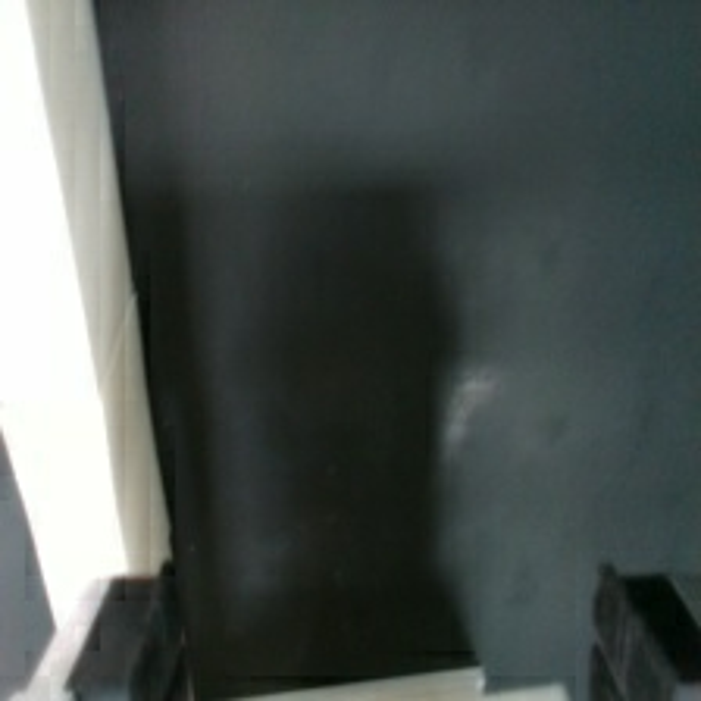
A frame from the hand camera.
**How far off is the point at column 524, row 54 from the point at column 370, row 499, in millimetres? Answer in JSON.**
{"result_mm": 91}

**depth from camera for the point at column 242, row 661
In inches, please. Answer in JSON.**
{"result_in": 7}

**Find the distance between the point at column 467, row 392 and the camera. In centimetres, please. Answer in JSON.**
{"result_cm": 16}

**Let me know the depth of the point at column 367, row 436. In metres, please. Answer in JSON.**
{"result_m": 0.16}

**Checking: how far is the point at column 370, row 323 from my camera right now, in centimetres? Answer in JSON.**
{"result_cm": 15}

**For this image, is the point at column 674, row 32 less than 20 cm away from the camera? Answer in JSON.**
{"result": true}

